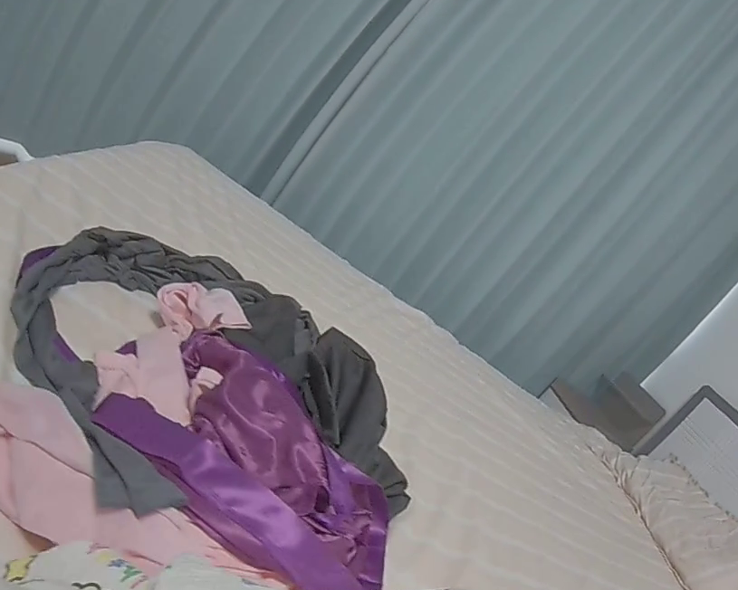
**Question:** From where the camera stands, is the spot at pixel (709, 404) or the spot at pixel (68, 290) closer?
[A] the spot at pixel (709, 404) [B] the spot at pixel (68, 290)
**Answer:** [B]

**Question:** How far does the camera sit from the spot at pixel (478, 42)?
[A] 14.80 metres [B] 1.41 metres [C] 3.08 metres [D] 6.75 metres
**Answer:** [B]

**Question:** Let me know the depth of the spot at pixel (455, 42).
[A] 0.98 metres [B] 2.02 metres [C] 1.41 metres
**Answer:** [C]

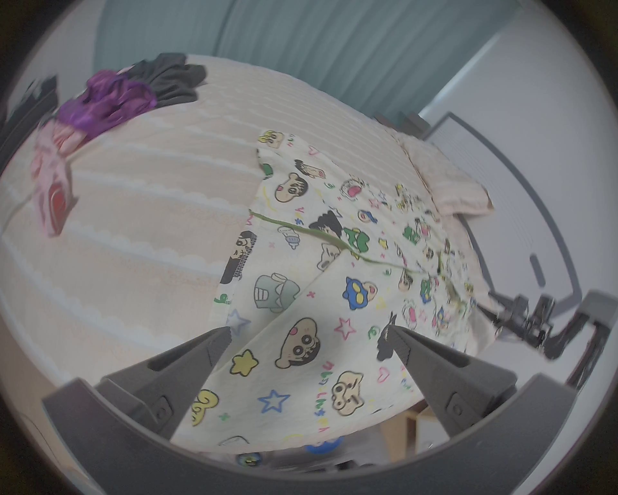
**Question:** From where the camera stands, is the spot at pixel (435, 144) or the spot at pixel (342, 184) closer?
[A] the spot at pixel (342, 184) [B] the spot at pixel (435, 144)
**Answer:** [A]

**Question:** How far does the camera sit from the spot at pixel (211, 169)?
[A] 0.20 metres [B] 0.34 metres
**Answer:** [A]

**Question:** Let me know the depth of the spot at pixel (386, 163).
[A] 0.52 metres [B] 0.97 metres
**Answer:** [A]

